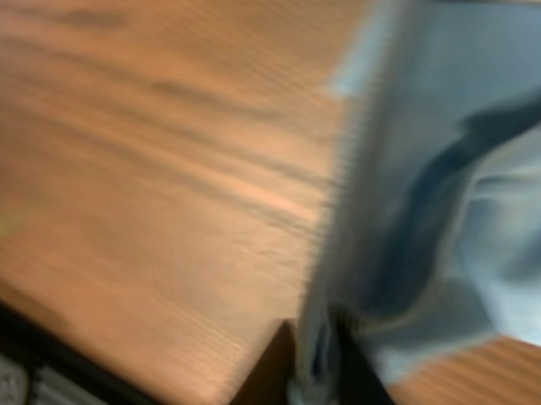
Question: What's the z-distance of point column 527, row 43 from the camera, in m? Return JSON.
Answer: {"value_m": 0.113}

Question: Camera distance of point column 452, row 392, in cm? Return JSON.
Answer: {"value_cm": 18.2}

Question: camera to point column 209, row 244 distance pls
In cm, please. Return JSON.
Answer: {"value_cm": 19.6}

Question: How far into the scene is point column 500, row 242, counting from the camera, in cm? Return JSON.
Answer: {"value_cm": 14.0}

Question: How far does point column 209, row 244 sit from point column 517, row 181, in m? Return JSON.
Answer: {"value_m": 0.130}

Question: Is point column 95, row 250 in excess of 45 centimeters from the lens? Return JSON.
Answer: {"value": false}

